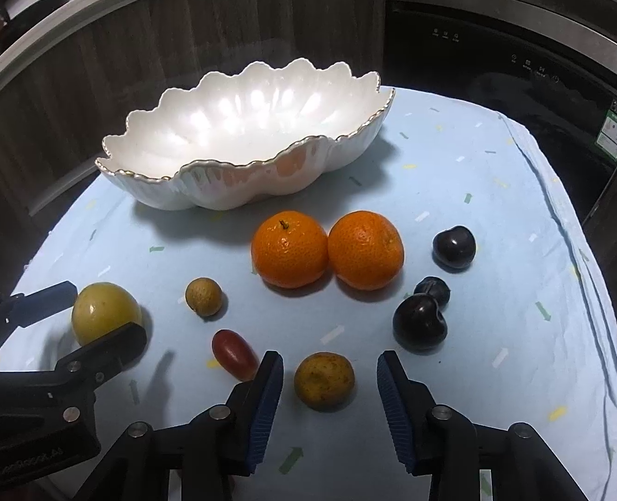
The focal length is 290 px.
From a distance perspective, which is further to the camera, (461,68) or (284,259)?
(461,68)

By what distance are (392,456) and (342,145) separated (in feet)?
0.59

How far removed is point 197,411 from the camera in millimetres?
122

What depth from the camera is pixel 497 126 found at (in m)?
0.29

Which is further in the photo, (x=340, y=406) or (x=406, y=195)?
(x=406, y=195)

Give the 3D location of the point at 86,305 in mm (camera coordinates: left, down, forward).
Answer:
(126, 26, 123)

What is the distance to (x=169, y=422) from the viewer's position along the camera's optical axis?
11.8 centimetres

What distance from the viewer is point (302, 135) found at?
0.29m

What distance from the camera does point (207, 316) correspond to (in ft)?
0.53

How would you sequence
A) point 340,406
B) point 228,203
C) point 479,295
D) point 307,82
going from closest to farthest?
point 340,406, point 479,295, point 228,203, point 307,82

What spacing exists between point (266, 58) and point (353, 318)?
0.63 metres

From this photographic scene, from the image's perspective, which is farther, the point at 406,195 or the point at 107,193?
the point at 107,193

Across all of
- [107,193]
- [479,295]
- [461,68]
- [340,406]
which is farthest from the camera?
[461,68]

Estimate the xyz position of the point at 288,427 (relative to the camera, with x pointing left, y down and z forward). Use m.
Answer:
(0.011, 0.082, 0.115)

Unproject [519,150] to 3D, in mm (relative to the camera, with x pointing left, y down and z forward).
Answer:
(-247, -129, 260)

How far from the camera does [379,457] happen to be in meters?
0.10

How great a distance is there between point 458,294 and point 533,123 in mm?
410

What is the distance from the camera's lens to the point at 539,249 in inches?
6.59

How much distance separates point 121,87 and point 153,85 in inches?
2.84

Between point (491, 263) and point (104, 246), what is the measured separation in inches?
12.51

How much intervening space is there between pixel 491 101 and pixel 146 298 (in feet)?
1.90

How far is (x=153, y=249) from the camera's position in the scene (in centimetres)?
20.6

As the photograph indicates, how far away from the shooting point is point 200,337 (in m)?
0.15
